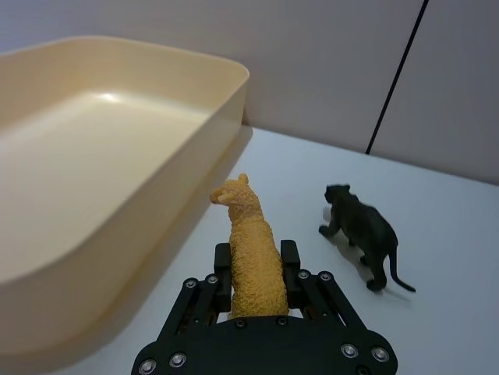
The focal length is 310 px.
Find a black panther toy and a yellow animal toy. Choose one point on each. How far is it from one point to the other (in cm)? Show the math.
Black panther toy: at (362, 230), depth ≈ 22.1 cm
Yellow animal toy: at (248, 226), depth ≈ 17.1 cm
Difference in the image plane ≈ 8.3 cm
Depth difference = 22.1 − 17.1 = 5.0 cm
Distance = √(difference in the image plane² + depth difference²) = √(8.3² + 5.0²) = 9.7 cm
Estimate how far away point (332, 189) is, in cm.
26.5
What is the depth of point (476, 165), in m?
0.354
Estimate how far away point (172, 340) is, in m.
0.107
